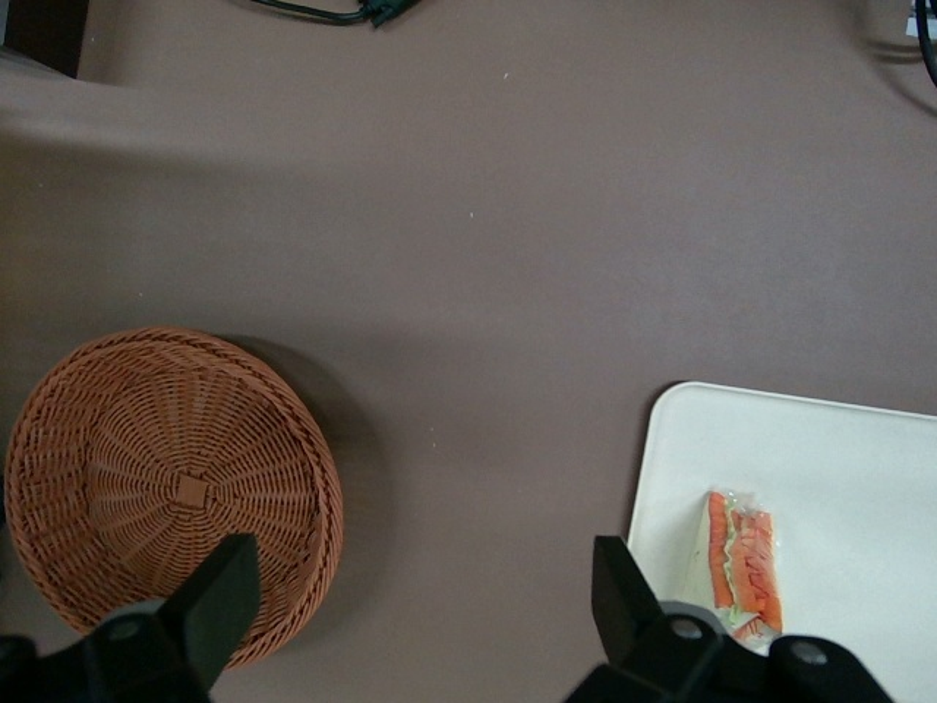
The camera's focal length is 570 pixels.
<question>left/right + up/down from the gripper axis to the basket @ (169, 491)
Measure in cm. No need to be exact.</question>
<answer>26 cm to the left / 12 cm down</answer>
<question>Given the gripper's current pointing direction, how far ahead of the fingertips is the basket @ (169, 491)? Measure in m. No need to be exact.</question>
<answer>Approximately 0.32 m</answer>
